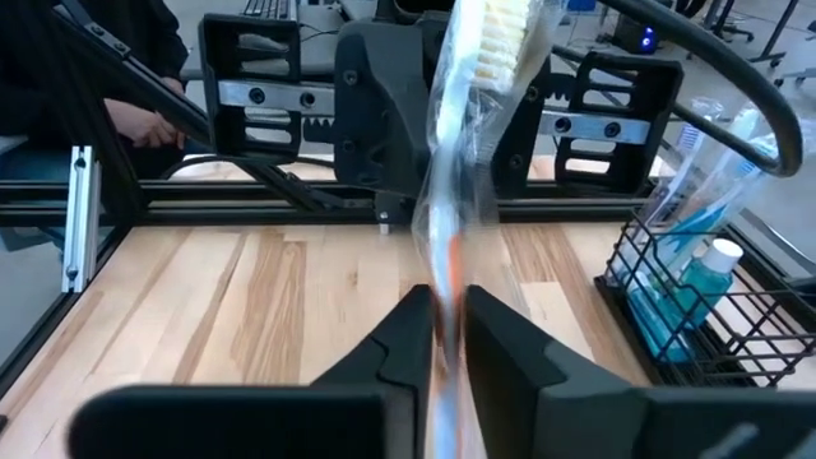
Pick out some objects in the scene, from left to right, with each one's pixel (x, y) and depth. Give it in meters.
- blue mouthwash bottle: [666, 343]; 0.333 m
- black wire basket: [681, 334]; 0.355 m
- blue mouthwash bottle: [706, 278]; 0.352 m

